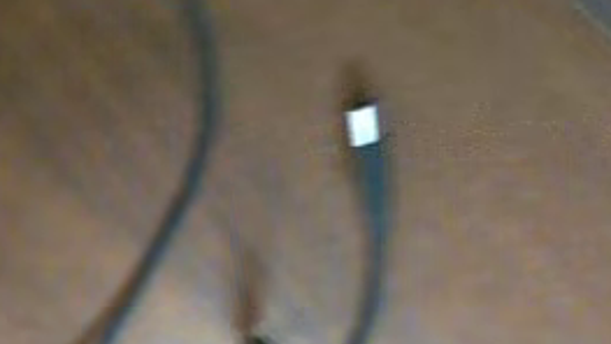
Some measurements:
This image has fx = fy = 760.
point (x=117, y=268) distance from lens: 25.4cm
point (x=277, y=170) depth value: 26.1cm
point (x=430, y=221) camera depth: 28.6cm
